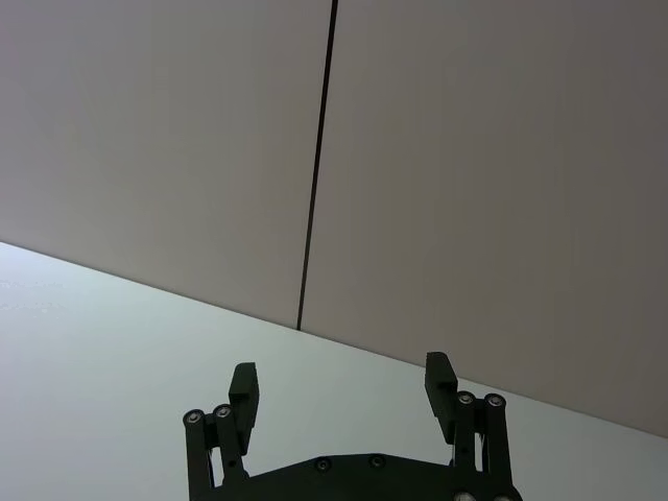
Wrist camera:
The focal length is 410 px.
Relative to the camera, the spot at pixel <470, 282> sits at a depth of 39 cm.
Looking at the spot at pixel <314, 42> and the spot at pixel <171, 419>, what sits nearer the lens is the spot at pixel <314, 42>.
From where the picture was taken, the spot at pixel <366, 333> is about 46 cm away.
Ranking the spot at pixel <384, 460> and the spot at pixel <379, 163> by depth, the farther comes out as the spot at pixel <379, 163>.
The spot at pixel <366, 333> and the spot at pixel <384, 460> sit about 35 cm from each other.
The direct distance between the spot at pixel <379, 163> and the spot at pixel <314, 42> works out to 11 cm.
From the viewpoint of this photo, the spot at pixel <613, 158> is 30 cm away.
